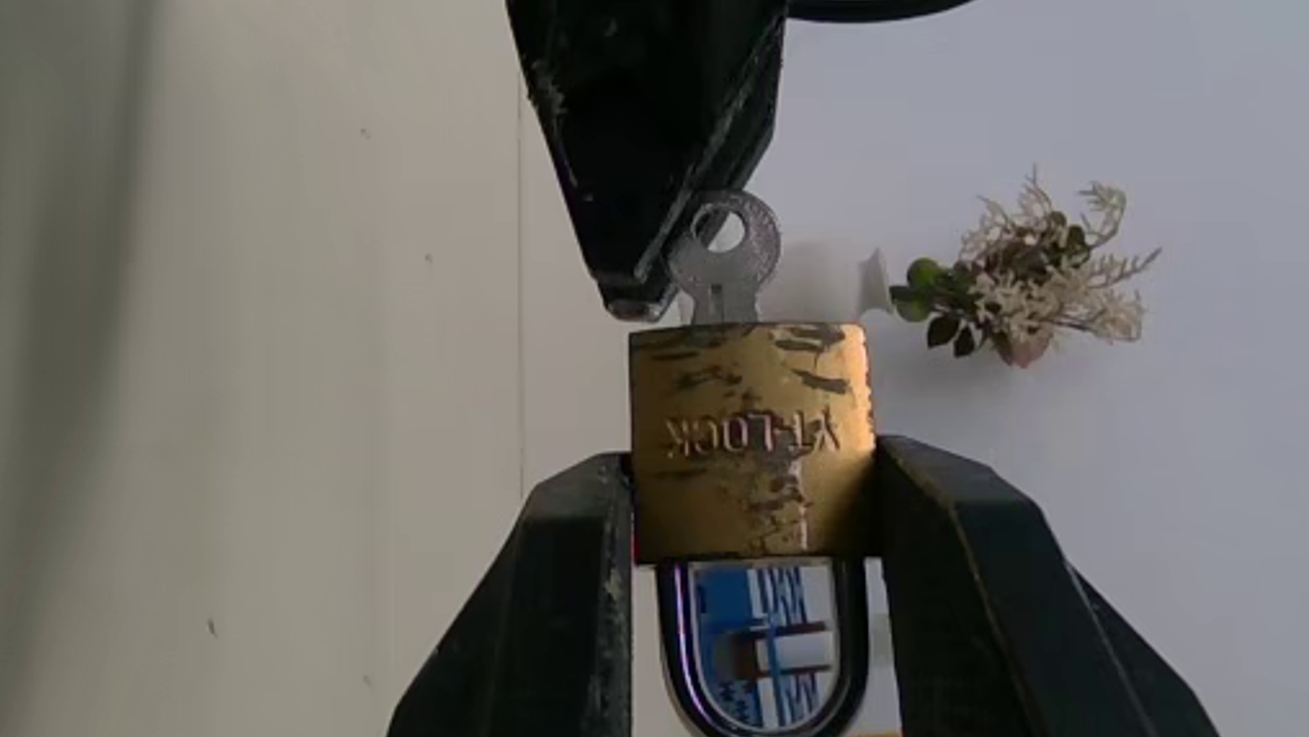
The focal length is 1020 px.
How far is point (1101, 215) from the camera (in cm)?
75.9
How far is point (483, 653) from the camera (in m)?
0.07
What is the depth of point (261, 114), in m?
0.25
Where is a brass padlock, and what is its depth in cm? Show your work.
Position in the image: (753, 439)
Opposite edges: (632, 445), (874, 438)
Apparent size = √((874 - 632)² + (445 - 438)²) = 242 px
Real size ≈ 2.4 cm
Depth = focal length · real size / apparent size = 1020 · 2.4 / 242 = 10.1 cm
